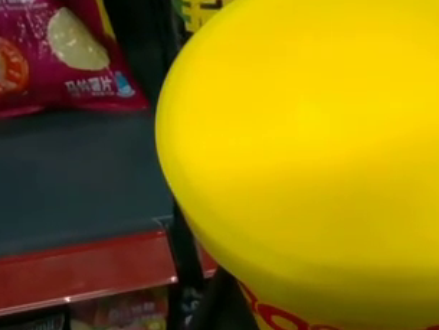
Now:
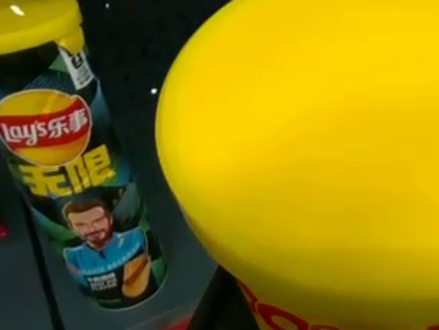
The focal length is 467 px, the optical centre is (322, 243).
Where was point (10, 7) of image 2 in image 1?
out of view
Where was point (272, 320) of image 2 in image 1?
on the gripper
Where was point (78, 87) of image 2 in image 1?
out of view
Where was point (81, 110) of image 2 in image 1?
out of view
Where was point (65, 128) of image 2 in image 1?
out of view
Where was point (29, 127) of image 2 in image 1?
out of view
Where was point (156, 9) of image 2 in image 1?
out of view
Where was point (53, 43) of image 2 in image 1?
out of view
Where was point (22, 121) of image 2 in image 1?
out of view
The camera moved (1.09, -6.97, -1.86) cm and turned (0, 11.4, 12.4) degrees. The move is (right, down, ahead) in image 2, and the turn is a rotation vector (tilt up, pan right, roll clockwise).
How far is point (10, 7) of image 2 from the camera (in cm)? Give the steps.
Same point in image 1: out of view, so can't triangulate
Depth by eye ≈ 21.5 cm
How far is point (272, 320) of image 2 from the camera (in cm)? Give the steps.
Same point in image 1: it moves with the camera, so can't triangulate
Depth by eye ≈ 7.3 cm
